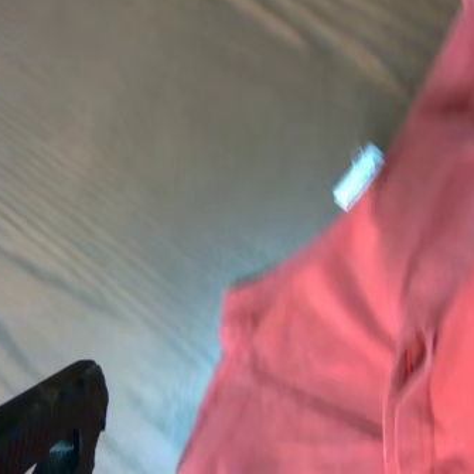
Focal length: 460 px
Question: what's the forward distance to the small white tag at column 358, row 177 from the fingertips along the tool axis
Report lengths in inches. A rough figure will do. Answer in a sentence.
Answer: Along the gripper's pointing direction, the small white tag at column 358, row 177 lies ahead of the fingertips by 6 inches.

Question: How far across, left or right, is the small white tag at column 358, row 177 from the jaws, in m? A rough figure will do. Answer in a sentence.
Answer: I need to move sideways to line up with the small white tag at column 358, row 177, and the move is 0.03 meters right.

